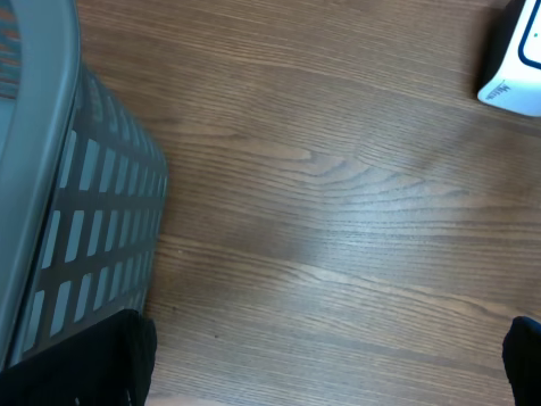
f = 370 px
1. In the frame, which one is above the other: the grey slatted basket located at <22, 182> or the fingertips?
In the frame, the grey slatted basket located at <22, 182> is above the fingertips.
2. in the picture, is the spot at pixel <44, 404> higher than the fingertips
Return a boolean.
False.
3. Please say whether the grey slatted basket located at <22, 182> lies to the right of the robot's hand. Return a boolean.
false
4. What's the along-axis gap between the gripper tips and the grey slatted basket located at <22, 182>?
The grey slatted basket located at <22, 182> is 5.1 centimetres ahead.
